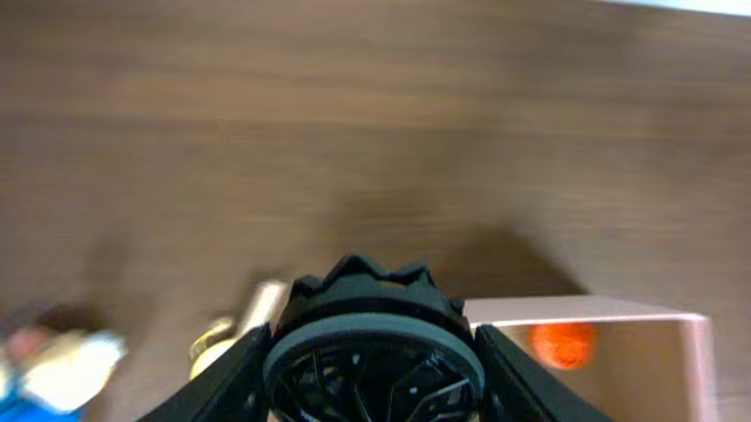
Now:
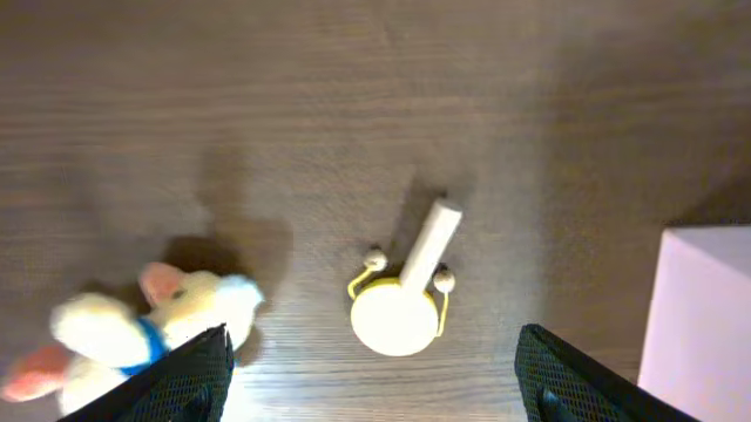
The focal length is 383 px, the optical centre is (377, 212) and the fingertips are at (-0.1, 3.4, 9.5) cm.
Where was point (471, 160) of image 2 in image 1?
[292, 255]
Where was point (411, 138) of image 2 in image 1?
[251, 241]
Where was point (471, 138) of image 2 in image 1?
[291, 241]
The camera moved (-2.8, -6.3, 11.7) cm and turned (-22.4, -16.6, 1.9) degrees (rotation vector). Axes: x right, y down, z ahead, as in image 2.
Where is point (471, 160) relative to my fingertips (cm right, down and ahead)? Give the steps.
Same point in image 1: (292, 255)
Lens distortion: small
With the camera's turn undone = (292, 255) rotated by (22.4, 16.6, -1.9) degrees = (404, 103)
Shift in x = 404 - 471 = -67 px
Pixels from centre = 404 - 377 = 27 px
Depth = (focal length * move right - pixels from centre * move ahead) / shift = (383 * (-2.8) - 27 * 11.7) / (-67) = (-1072.4 - 315.9) / (-67) = -1388.3 / (-67) = 20.7 cm
Right of the camera = (x - centre x) * depth / focal length = (471 - 377) * 20.7 / 383 = 5.1 cm
Down from the camera = (y - centre y) * depth / focal length = (160 - 212) * 20.7 / 383 = -2.8 cm
From the fingertips = (right, down, depth) - fingertips = (5.1, -2.8, 20.7) - (-0.1, 3.4, 9.5) = (5.2, -6.2, 11.2) cm
Between the fingers? no
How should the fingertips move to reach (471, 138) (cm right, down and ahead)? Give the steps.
Same point in image 1: (291, 241)
Lens distortion: small
With the camera's turn undone = (291, 241) rotated by (22.4, 16.6, -1.9) degrees = (402, 88)
Shift in x = 402 - 471 = -69 px
Pixels from centre = 402 - 377 = 25 px
Depth = (focal length * move right - pixels from centre * move ahead) / shift = (383 * (-2.8) - 25 * 11.7) / (-69) = (-1072.4 - 292.5) / (-69) = -1364.9 / (-69) = 19.8 cm
Right of the camera = (x - centre x) * depth / focal length = (471 - 377) * 19.8 / 383 = 4.9 cm
Down from the camera = (y - centre y) * depth / focal length = (138 - 212) * 19.8 / 383 = -3.8 cm
From the fingertips = (right, down, depth) - fingertips = (4.9, -3.8, 19.8) - (-0.1, 3.4, 9.5) = (5.0, -7.2, 10.3) cm
Between the fingers? no
